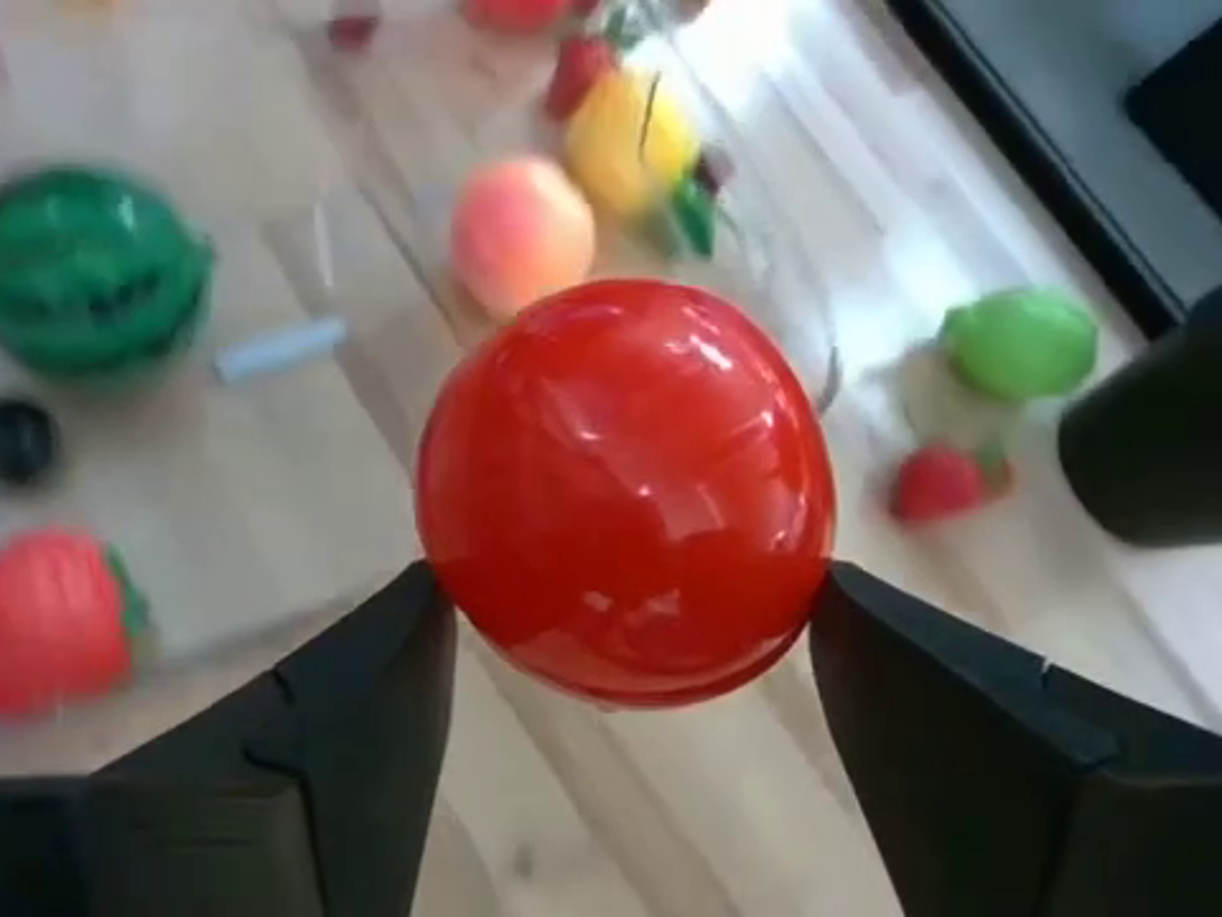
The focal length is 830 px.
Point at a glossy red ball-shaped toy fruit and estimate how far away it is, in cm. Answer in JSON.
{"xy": [625, 490], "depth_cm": 8.9}
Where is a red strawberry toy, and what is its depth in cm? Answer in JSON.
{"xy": [11, 625], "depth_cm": 18.4}
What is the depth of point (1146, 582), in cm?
38.7
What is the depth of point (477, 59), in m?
0.358
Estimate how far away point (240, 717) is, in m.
0.064
